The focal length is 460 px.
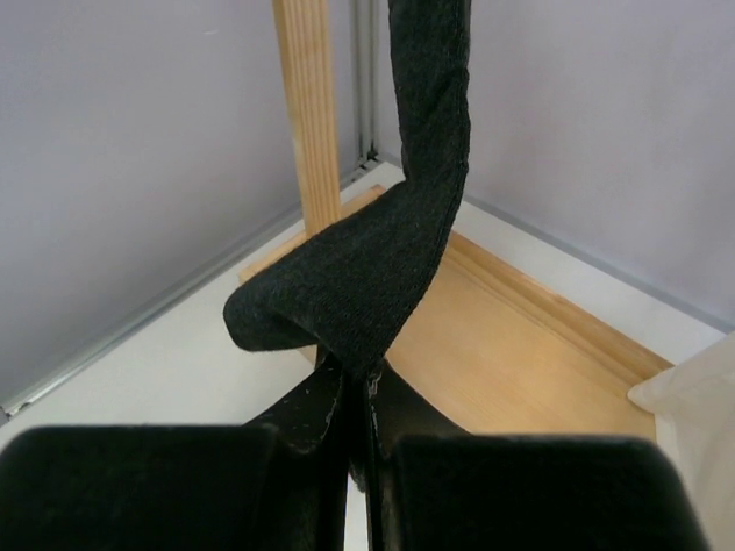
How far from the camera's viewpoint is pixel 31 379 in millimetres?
535

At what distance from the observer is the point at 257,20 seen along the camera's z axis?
1.781ft

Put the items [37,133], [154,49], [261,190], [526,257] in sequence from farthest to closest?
[261,190], [526,257], [154,49], [37,133]

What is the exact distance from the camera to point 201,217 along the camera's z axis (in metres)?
0.630

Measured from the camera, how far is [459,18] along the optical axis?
123 millimetres

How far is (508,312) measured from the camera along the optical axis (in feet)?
1.804

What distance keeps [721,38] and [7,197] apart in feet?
2.256

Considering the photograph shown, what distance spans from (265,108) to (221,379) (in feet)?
1.189

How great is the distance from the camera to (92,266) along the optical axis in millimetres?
541

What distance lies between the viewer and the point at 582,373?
493 mm

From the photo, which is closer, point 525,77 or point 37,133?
point 37,133

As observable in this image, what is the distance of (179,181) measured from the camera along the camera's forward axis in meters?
0.575

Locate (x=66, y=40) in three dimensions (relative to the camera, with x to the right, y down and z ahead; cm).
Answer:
(-27.3, -21.4, 41.1)

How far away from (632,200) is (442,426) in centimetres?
58.1

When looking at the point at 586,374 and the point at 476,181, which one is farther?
the point at 476,181

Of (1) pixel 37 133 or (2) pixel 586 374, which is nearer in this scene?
(1) pixel 37 133

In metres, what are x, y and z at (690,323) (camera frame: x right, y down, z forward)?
(0.389, 0.058, 0.542)

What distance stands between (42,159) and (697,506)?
26.67 inches

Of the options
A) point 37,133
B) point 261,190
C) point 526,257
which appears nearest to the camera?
point 37,133

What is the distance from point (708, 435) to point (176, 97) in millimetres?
629

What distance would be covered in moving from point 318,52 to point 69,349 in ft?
1.537

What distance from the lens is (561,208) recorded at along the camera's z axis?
63.1 centimetres

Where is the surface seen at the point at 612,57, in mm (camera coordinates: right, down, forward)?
(261, -233, 482)
